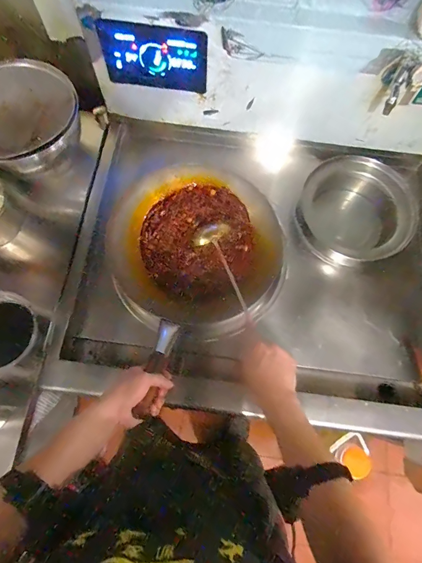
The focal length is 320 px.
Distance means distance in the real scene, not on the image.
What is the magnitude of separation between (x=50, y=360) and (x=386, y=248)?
91.0cm

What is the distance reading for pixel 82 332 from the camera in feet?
2.698

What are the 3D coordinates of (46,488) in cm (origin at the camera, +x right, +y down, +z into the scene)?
(-20.5, 25.8, 40.5)

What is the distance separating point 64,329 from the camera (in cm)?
80.3

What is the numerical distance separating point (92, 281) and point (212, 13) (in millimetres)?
639

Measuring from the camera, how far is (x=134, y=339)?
86.1 cm

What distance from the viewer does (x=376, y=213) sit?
0.875 m

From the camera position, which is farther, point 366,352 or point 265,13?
point 366,352

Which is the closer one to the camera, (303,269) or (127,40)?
(127,40)

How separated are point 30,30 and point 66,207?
1.322ft

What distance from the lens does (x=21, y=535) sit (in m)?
0.368

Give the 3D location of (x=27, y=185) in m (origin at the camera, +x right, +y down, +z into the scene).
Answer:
(-0.460, -0.240, 0.813)

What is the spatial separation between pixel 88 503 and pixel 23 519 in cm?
7.1

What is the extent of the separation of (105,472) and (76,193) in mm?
743

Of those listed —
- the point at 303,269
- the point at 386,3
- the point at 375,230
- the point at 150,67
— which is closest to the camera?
the point at 386,3

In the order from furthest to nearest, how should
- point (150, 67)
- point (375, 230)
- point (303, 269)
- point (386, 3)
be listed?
1. point (303, 269)
2. point (375, 230)
3. point (150, 67)
4. point (386, 3)

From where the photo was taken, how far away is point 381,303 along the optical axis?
0.871m

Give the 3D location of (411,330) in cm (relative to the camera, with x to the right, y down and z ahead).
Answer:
(49.8, 12.3, 80.8)

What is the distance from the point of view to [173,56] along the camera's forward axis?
2.409ft

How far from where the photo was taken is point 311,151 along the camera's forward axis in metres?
0.923

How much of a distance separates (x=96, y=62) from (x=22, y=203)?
15.24 inches

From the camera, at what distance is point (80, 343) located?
82.6 cm

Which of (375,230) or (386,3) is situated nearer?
(386,3)
